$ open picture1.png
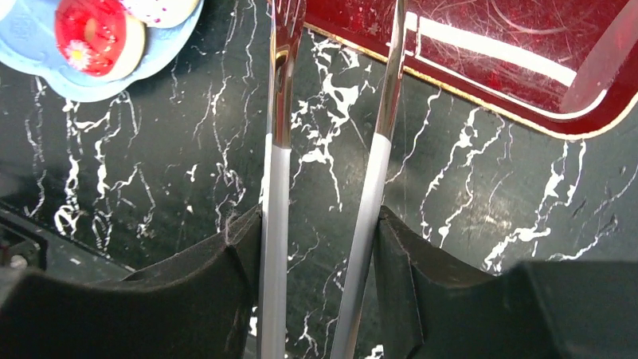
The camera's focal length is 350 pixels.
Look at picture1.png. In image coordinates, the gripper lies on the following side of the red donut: right.
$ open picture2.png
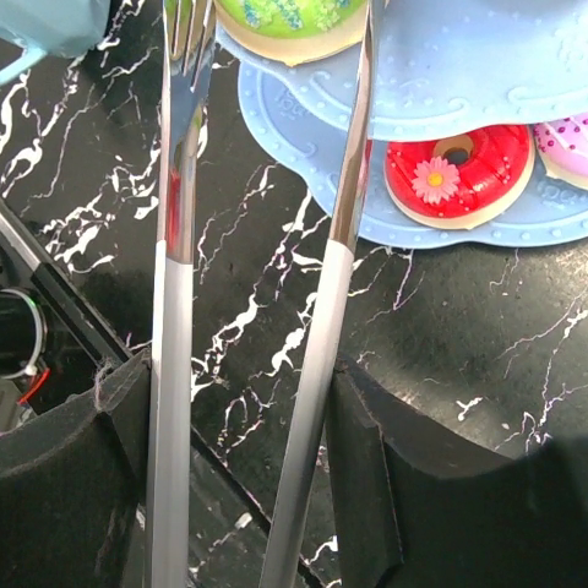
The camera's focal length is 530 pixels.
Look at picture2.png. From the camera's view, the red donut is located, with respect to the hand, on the right.
